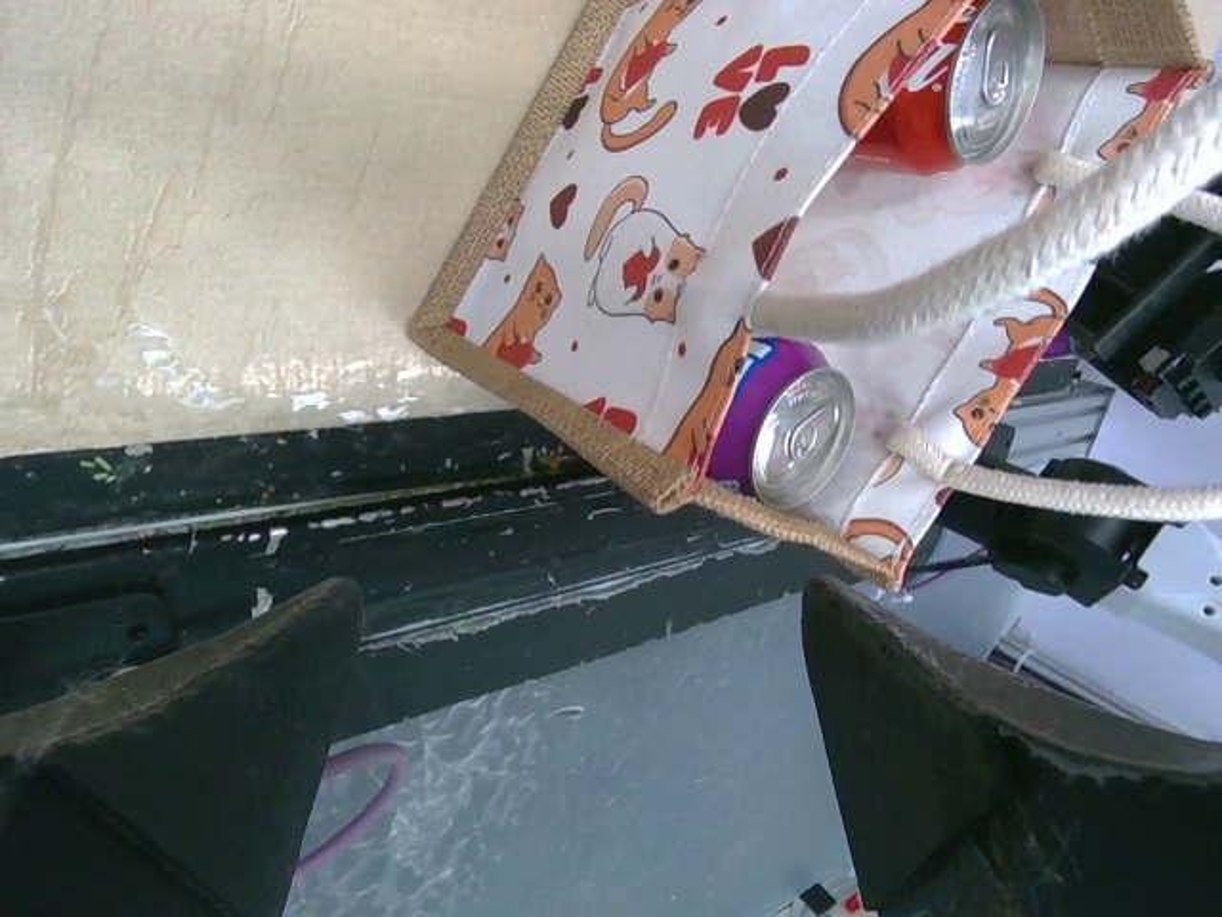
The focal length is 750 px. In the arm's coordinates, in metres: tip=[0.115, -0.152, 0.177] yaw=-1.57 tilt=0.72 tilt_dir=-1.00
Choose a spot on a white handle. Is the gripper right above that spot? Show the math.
White handle: at (1142, 182)
Spot straight below the gripper: (319, 365)
Gap right in the image ~ 0.046 m
Gap up in the image ~ 0.079 m
Image right, in the arm's axes = (cos(yaw), sin(yaw)) = (cos(-1.57), sin(-1.57)) = (0.001, -1.000)
Image up, in the arm's axes = (-sin(yaw), cos(yaw)) = (1.000, 0.001)
Move = gap right * image right + gap up * image up = 0.046 * (0.001, -1.000) + 0.079 * (1.000, 0.001) = (0.079, -0.046) m
Goal = tip + move = (0.115, -0.152) + (0.079, -0.046) = (0.194, -0.198) m
Length of the move = sqrt(0.079**2 + (-0.046)**2) = 0.091 m
Lined up (within 0.02 m)? 0.091 >= 0.02, so no
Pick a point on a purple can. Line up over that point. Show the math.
Purple can: at (783, 440)
Spot straight below the gripper: (319, 365)
Gap right in the image ~ 0.120 m
Gap up in the image ~ -0.020 m
Image right, in the arm's axes = (cos(yaw), sin(yaw)) = (cos(-1.57), sin(-1.57)) = (0.001, -1.000)
Image up, in the arm's axes = (-sin(yaw), cos(yaw)) = (1.000, 0.001)
Move = gap right * image right + gap up * image up = 0.120 * (0.001, -1.000) + (-0.020) * (1.000, 0.001) = (-0.020, -0.120) m
Goal = tip + move = (0.115, -0.152) + (-0.020, -0.120) = (0.095, -0.272) m
Length of the move = sqrt((-0.020)**2 + (-0.120)**2) = 0.122 m
Already lined up (within 0.02 m)? 0.122 >= 0.02, so no
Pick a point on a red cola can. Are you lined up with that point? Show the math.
Red cola can: at (961, 109)
Spot straight below the gripper: (319, 365)
Gap right in the image ~ 0.188 m
Gap up in the image ~ 0.084 m
Image right, in the arm's axes = (cos(yaw), sin(yaw)) = (cos(-1.57), sin(-1.57)) = (0.001, -1.000)
Image up, in the arm's axes = (-sin(yaw), cos(yaw)) = (1.000, 0.001)
Move = gap right * image right + gap up * image up = 0.188 * (0.001, -1.000) + 0.084 * (1.000, 0.001) = (0.084, -0.188) m
Goal = tip + move = (0.115, -0.152) + (0.084, -0.188) = (0.199, -0.340) m
Length of the move = sqrt(0.084**2 + (-0.188)**2) = 0.206 m
Lined up (within 0.02 m)? 0.206 >= 0.02, so no
